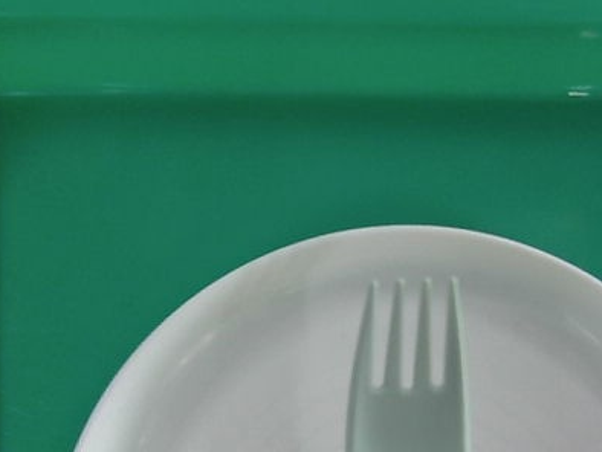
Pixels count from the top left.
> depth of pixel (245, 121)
Its depth is about 210 millimetres.
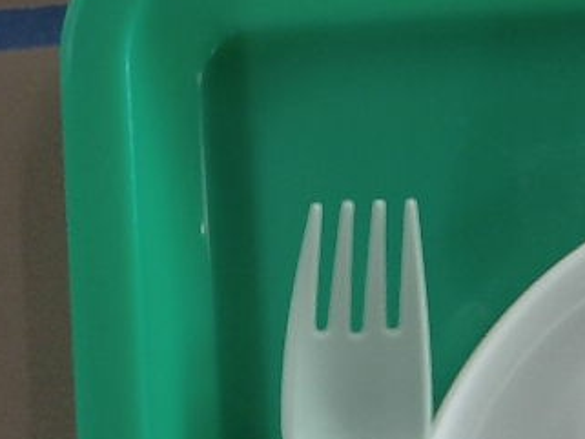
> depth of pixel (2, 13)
Its depth is about 205 millimetres.
